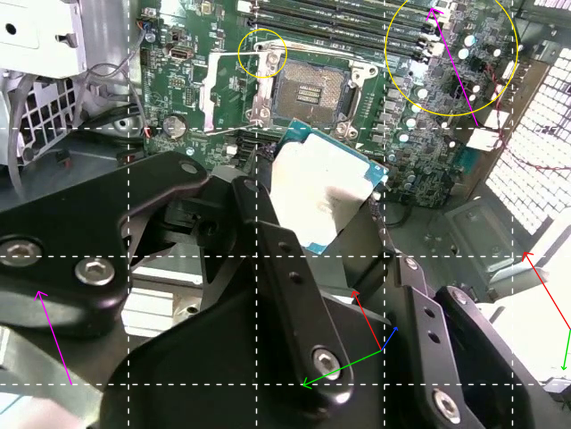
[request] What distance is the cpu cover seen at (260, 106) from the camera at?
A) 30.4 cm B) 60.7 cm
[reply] A)
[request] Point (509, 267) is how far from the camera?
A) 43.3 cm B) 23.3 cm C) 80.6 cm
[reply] B)
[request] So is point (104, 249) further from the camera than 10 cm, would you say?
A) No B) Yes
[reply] A)
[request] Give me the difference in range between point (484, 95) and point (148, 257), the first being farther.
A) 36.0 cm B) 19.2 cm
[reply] B)
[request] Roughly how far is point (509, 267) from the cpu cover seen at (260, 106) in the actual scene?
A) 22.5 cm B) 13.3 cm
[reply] A)
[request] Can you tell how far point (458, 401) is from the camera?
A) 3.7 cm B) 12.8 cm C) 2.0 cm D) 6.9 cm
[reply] D)
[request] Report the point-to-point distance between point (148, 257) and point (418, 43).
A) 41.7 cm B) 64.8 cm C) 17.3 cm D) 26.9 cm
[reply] D)
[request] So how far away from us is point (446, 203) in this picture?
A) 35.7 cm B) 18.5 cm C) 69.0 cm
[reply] A)
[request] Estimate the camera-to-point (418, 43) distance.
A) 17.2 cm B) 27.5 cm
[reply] B)
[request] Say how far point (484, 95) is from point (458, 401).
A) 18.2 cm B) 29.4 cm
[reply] B)
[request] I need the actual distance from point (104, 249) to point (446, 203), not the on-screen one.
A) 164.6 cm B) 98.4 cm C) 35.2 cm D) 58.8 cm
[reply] C)
